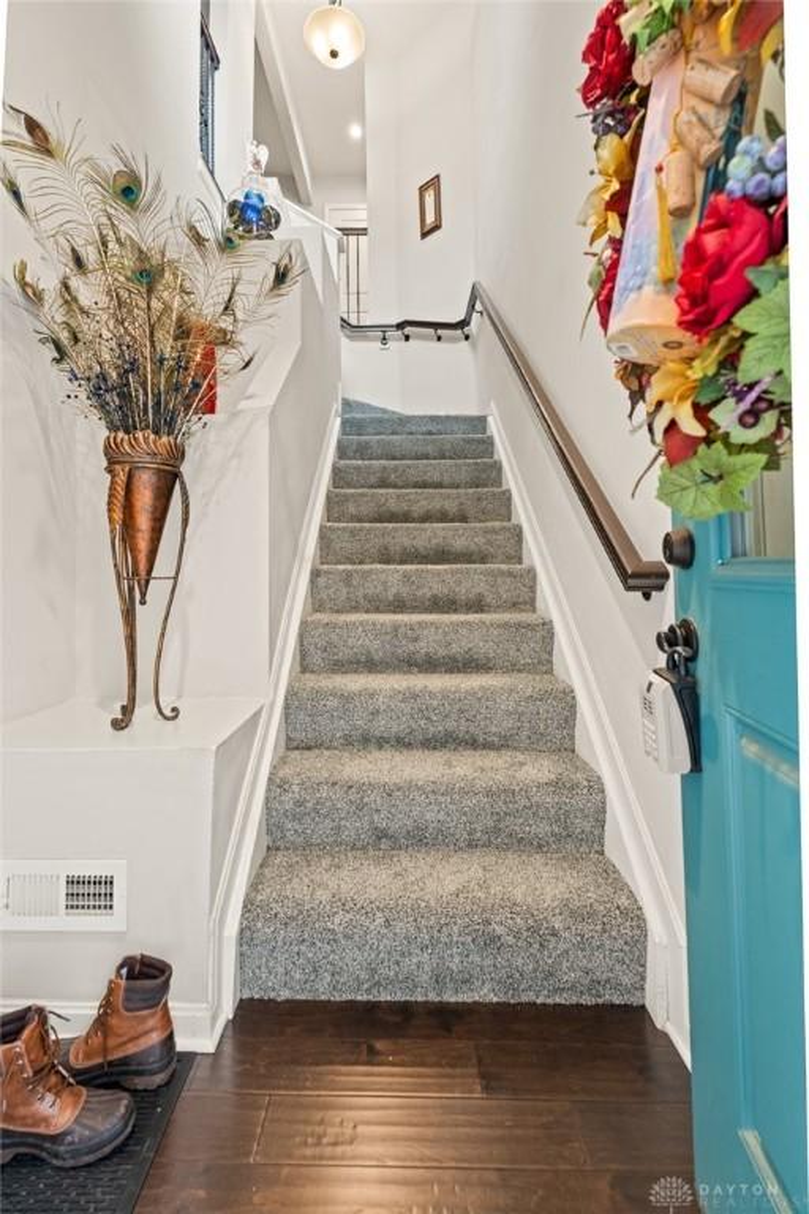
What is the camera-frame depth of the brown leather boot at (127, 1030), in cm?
116.1
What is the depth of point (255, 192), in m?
2.21
